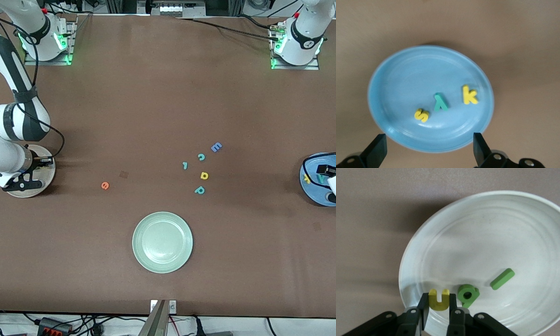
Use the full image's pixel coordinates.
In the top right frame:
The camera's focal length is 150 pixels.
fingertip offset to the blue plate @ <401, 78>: Left by 2 inches; up by 2 inches; forward by 3 inches
